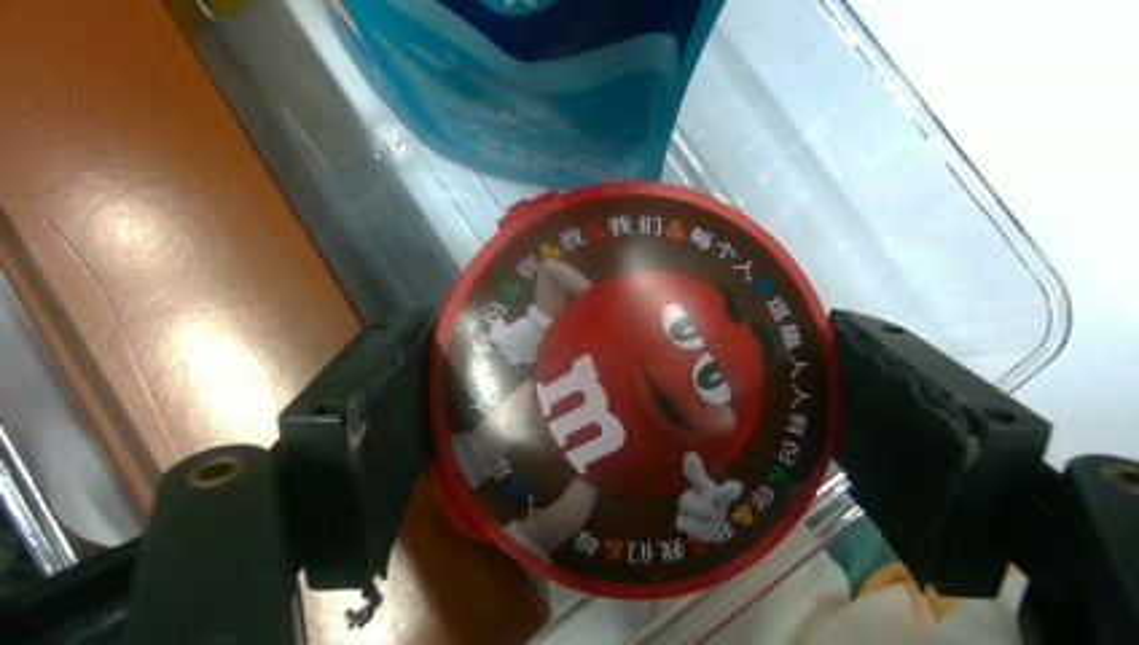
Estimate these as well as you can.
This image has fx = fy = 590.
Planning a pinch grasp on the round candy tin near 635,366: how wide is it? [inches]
Approximately 2.2in.
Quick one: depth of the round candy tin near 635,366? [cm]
Approximately 8.2cm.
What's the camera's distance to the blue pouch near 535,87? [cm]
Approximately 10.0cm.
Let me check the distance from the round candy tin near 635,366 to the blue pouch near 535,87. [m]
Approximately 0.052m.
